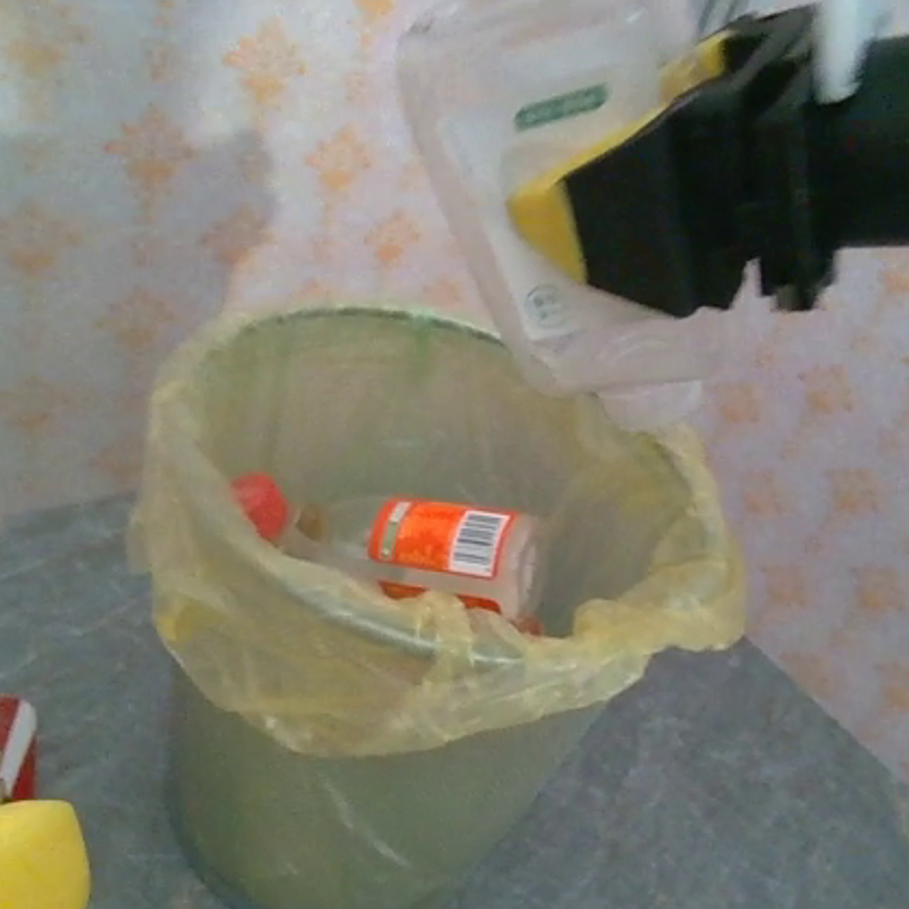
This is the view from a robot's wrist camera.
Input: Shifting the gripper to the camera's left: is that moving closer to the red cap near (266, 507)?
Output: yes
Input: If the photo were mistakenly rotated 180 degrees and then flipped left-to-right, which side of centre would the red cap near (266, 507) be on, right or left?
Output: left
